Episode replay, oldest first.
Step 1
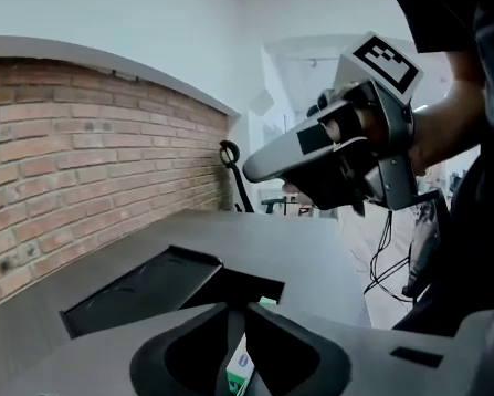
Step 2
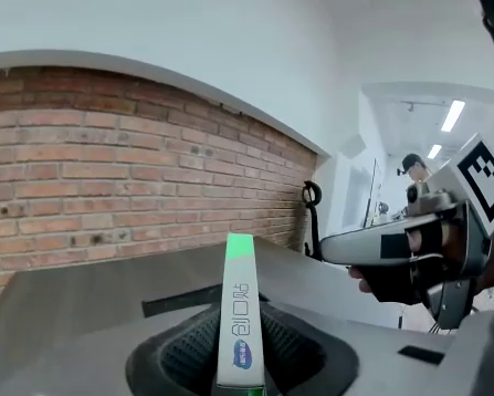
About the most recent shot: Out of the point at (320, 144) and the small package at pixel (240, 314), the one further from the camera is the point at (320, 144).
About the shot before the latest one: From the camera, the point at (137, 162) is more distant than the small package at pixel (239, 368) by 55 cm.
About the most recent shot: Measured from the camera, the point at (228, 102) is 69 cm away.
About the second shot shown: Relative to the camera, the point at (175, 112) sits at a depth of 62 cm.
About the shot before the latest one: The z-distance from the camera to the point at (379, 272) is 148 cm.
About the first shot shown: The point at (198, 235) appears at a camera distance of 58 cm.
